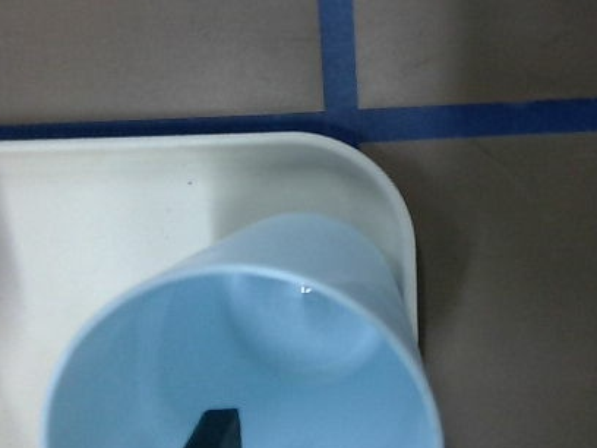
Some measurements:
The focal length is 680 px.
Prompt: What side-to-side motion aligns the claw with the light blue cup at (297, 368)?
Response: left 0.045 metres

Prompt: What's the along-axis gap between the gripper tips and the light blue cup at (297, 368)?
Response: approx. 0.051 metres

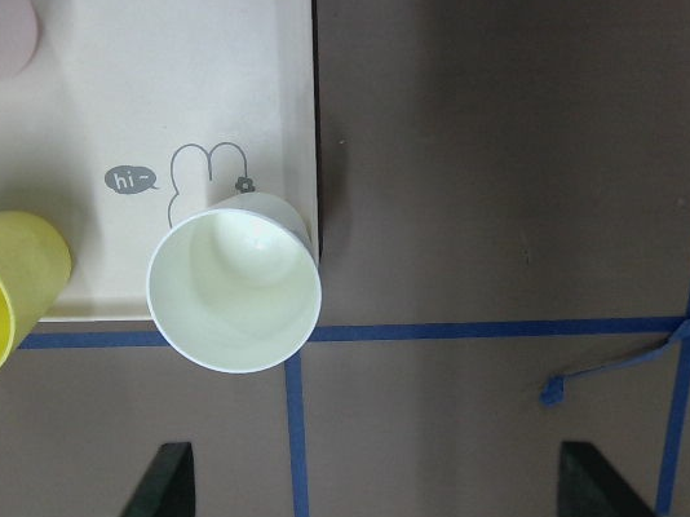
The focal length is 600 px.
Prompt: What side-to-side motion aligns the claw with the white cup at (235, 290)?
Response: left 0.070 metres

Prompt: What's the along-axis gap between the gripper tips and the white cup at (235, 290)?
Response: approx. 0.182 metres

